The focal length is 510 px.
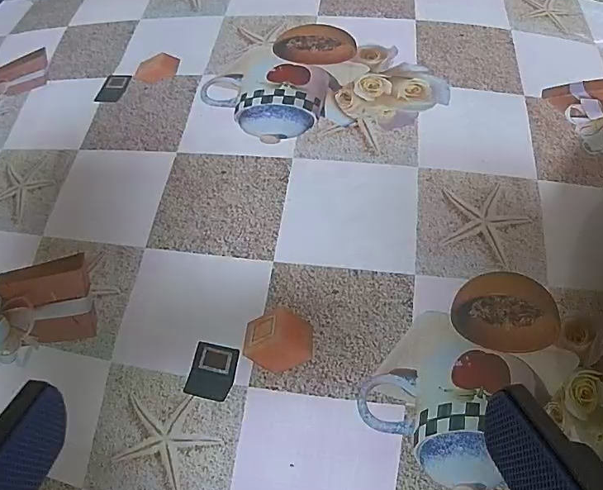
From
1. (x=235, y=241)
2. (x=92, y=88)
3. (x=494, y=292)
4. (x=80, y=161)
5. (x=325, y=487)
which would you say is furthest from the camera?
(x=92, y=88)

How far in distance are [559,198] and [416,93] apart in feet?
0.336

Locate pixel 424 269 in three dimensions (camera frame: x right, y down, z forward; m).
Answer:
(0.058, 0.012, 0.234)

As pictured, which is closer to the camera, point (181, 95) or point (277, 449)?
point (277, 449)

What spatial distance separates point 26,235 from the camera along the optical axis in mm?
261

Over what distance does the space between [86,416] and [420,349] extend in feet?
0.507

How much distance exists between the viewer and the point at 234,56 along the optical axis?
0.314 m

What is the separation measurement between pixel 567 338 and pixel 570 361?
1.1 cm

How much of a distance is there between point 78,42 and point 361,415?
1.080ft

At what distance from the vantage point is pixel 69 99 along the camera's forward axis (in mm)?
311

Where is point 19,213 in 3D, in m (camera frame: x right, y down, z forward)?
(-0.168, -0.018, 0.269)

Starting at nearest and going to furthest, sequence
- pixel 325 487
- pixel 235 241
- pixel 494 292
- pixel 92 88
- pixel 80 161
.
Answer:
pixel 325 487
pixel 494 292
pixel 235 241
pixel 80 161
pixel 92 88

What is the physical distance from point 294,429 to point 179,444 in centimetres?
5.0

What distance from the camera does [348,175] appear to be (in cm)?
26.2

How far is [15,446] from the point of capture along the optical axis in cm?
7.9

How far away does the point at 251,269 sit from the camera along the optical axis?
9.48 inches

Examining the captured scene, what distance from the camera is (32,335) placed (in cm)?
23.1

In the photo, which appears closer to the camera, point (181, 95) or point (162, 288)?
point (162, 288)

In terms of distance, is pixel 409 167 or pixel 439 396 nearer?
pixel 439 396

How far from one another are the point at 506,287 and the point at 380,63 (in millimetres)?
159

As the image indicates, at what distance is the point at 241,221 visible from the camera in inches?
10.02

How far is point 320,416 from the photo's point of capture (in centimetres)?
20.4

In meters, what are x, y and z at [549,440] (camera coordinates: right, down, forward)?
(0.049, 0.038, 0.085)
